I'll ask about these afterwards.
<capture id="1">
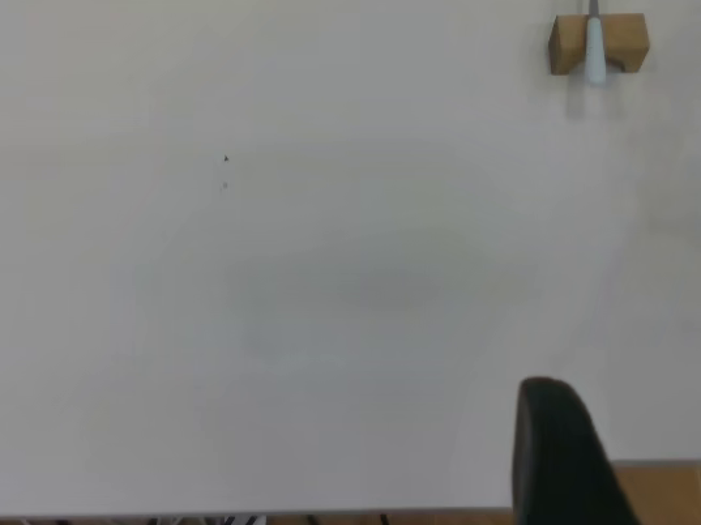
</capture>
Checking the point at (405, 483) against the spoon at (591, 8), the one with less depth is the point at (405, 483).
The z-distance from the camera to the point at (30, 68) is 59.8cm.
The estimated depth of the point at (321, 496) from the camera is 46.3cm.
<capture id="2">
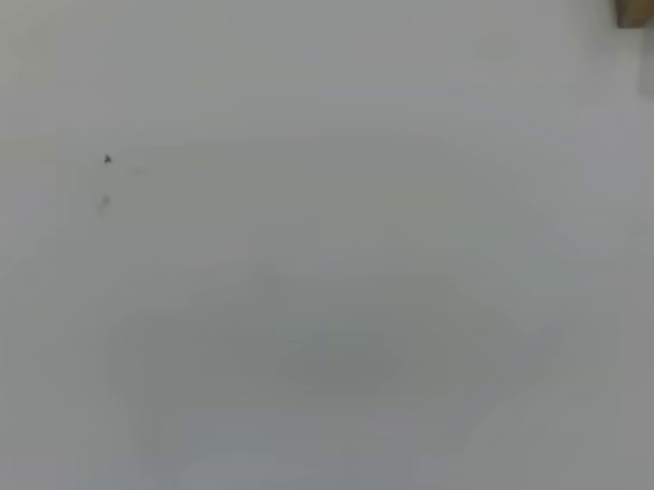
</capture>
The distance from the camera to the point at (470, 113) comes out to 56.6cm.
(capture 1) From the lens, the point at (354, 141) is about 56.0cm away.
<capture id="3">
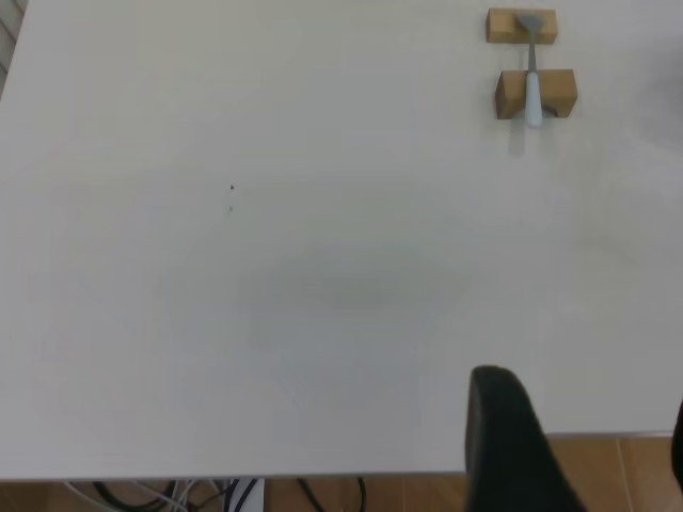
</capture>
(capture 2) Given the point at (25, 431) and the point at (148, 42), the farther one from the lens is the point at (148, 42).
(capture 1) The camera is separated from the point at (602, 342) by 49.2cm.
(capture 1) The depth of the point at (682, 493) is 121.2cm.
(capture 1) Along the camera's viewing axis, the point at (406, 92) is 57.5cm out.
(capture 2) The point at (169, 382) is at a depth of 51.1cm.
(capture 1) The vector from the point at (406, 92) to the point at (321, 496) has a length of 28.7cm.
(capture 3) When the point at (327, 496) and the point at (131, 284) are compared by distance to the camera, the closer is the point at (131, 284).
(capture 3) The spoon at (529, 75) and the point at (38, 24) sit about 46.8cm from each other.
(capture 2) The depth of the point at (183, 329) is 52.2cm.
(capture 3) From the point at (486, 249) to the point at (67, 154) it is 36.9cm.
